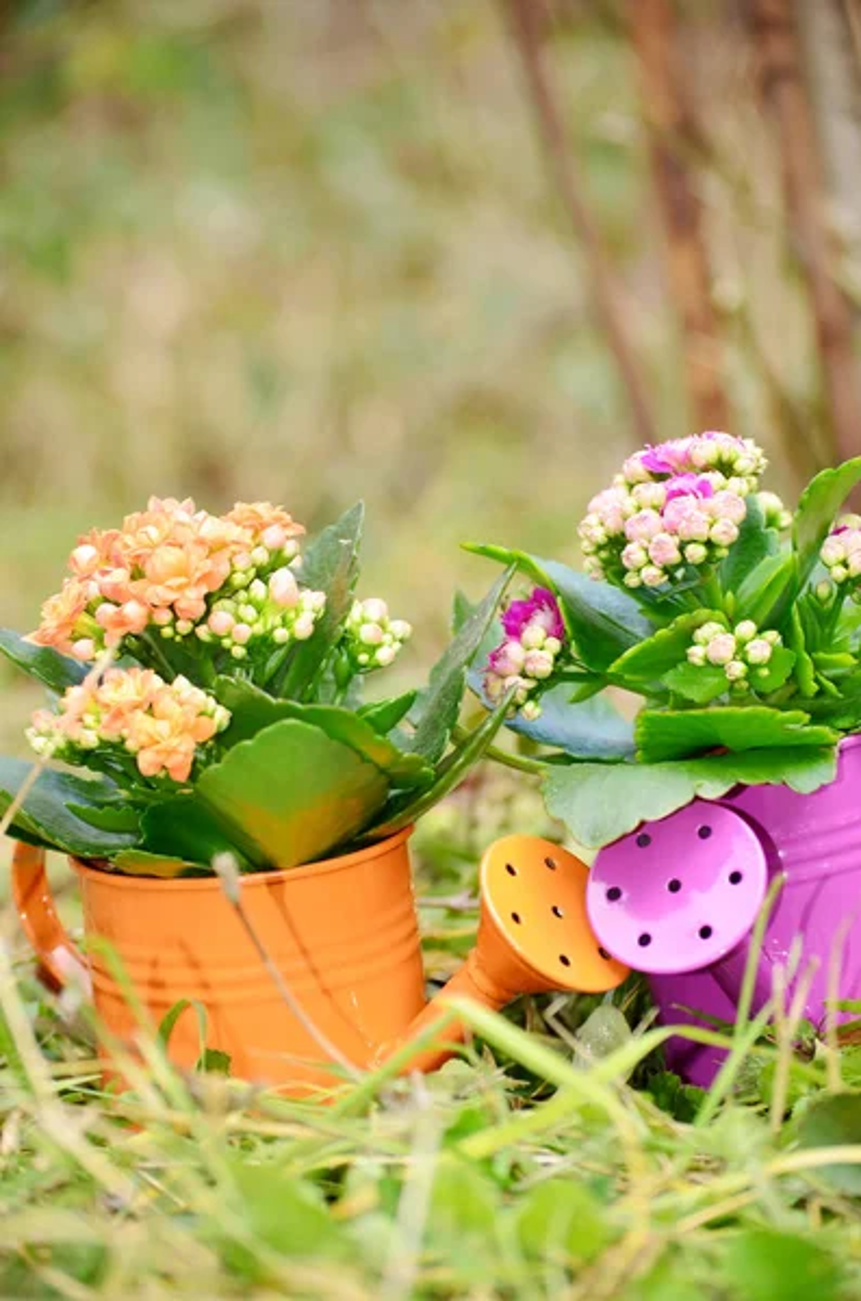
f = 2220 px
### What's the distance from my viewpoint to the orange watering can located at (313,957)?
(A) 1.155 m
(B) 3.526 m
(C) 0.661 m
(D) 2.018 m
C

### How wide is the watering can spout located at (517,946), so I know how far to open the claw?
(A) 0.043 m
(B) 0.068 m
A

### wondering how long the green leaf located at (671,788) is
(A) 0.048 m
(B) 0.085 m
B

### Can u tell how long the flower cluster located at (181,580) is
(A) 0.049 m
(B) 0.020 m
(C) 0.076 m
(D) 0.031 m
C

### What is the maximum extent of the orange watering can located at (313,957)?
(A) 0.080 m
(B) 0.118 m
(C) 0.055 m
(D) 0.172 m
D

